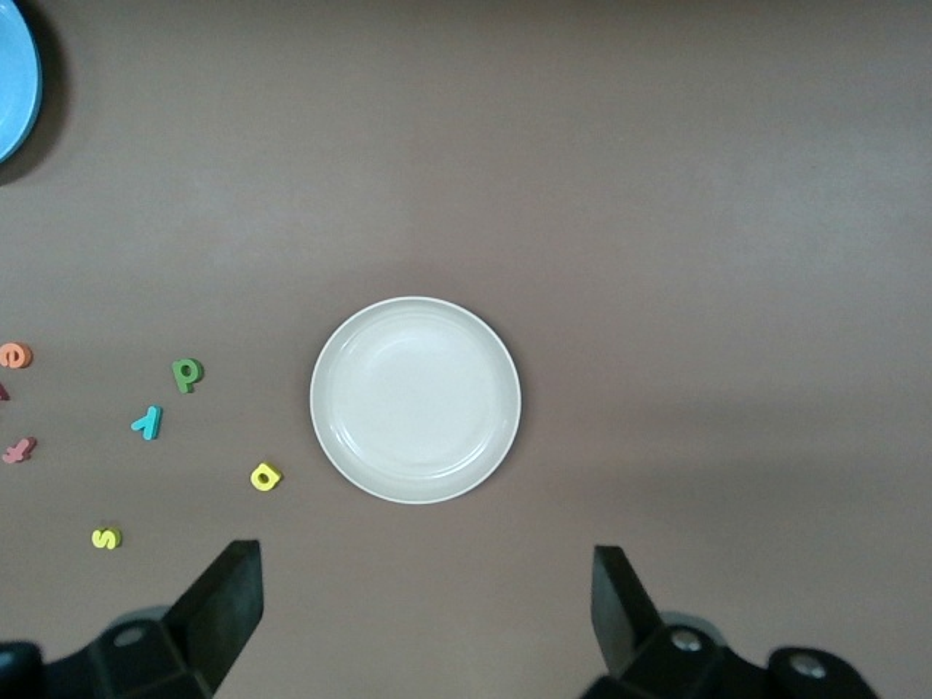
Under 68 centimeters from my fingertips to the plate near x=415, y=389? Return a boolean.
true
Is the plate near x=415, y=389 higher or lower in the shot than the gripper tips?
higher
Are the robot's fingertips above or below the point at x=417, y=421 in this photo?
below
